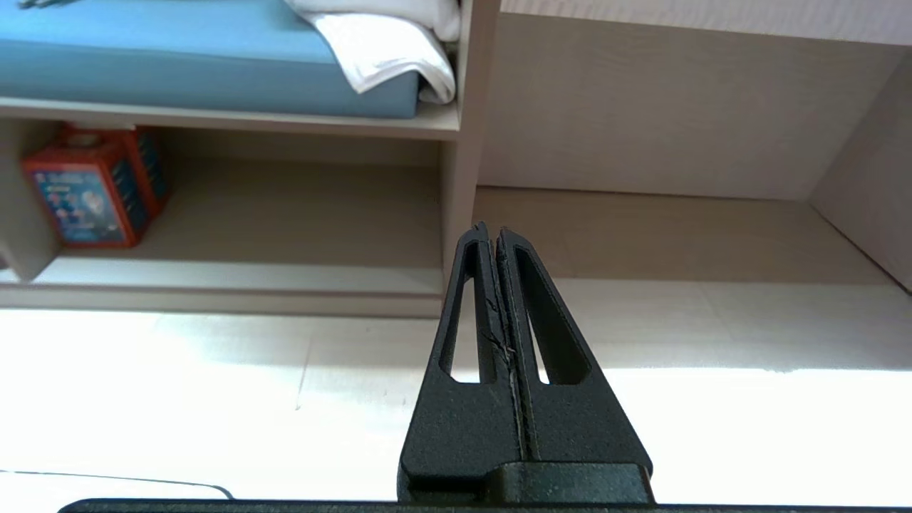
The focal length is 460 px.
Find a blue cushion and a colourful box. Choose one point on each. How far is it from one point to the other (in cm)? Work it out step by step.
Blue cushion: at (194, 54), depth ≈ 63.2 cm
Colourful box: at (80, 175), depth ≈ 82.5 cm
Offset in the image plane ≈ 34.7 cm
Depth offset = 82.5 − 63.2 = 19.3 cm
Straight-line distance = √(offset in the image plane² + depth offset²) = √(34.7² + 19.3²) = 39.7 cm
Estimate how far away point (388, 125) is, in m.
0.692
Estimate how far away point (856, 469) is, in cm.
78.1
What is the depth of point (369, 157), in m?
1.229
